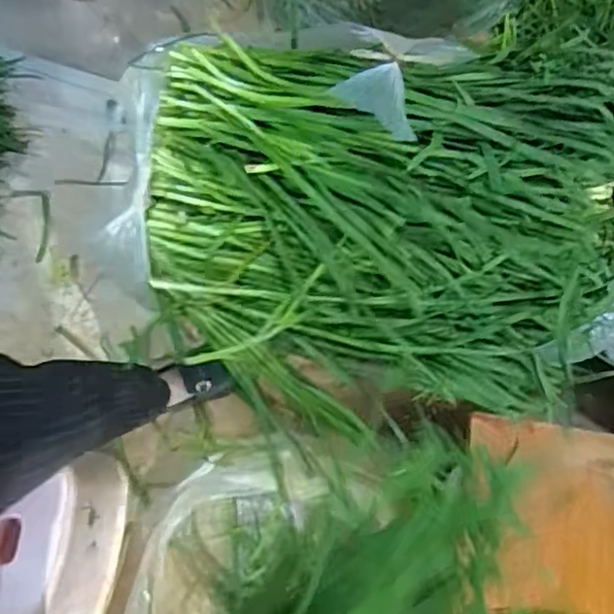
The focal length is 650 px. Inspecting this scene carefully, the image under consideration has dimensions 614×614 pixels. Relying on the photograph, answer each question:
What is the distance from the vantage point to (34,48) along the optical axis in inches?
56.79

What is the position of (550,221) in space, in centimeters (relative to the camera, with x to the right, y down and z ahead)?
(25.5, -9.0, 66.2)

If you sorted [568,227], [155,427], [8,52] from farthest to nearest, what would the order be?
[8,52]
[155,427]
[568,227]

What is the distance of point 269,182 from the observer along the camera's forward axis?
70.8 cm

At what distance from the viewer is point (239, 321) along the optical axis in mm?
709

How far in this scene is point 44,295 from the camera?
3.976 ft

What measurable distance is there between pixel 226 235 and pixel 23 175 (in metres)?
0.766

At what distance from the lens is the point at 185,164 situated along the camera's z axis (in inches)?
29.30

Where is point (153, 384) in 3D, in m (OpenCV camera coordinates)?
(-0.222, 0.111, 0.975)

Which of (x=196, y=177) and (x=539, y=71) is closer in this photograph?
(x=539, y=71)

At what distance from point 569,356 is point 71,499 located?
700 millimetres

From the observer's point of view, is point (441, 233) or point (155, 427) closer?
point (441, 233)

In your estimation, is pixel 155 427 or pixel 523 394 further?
pixel 155 427

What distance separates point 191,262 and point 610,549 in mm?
609

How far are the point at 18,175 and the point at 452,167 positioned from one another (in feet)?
3.150

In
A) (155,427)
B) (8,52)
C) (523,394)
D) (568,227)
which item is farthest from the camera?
(8,52)

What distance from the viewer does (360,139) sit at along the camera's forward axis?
0.676 metres

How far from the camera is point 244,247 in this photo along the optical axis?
722mm

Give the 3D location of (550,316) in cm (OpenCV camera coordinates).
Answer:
(26.1, 1.0, 68.1)

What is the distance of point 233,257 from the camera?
710 mm

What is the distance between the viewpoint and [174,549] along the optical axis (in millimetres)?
1059

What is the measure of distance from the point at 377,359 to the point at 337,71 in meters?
0.314

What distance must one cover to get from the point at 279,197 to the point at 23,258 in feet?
2.359
